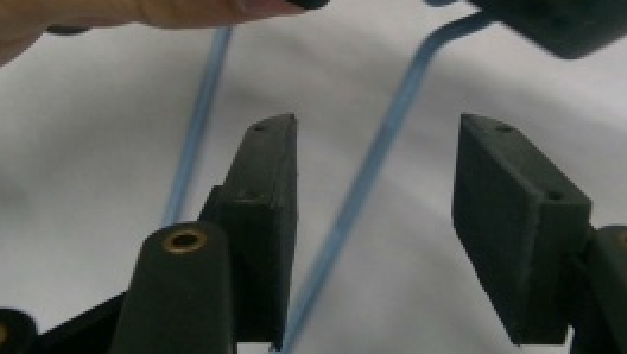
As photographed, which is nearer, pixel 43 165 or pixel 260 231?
pixel 260 231

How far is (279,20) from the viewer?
0.190 metres

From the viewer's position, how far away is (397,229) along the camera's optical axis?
15.2cm

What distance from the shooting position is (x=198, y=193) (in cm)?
18.1

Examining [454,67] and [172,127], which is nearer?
[454,67]

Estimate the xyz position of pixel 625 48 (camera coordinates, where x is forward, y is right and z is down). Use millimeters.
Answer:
(142, 90, -37)

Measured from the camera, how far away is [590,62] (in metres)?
0.145

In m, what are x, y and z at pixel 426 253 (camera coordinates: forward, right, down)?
(0.147, 0.032, 0.021)

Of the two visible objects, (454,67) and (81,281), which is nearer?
(454,67)

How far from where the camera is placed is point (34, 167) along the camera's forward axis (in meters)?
0.213

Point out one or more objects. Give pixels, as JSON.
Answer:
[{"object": "hanger", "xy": [402, 119]}]

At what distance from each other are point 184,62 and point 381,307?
119 mm

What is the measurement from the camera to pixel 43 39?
235 millimetres

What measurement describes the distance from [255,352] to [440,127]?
0.087m

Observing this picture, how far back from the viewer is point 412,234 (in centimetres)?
15.0

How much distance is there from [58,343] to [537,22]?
0.093 m

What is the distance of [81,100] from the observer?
21.5 cm

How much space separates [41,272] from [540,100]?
0.597 ft
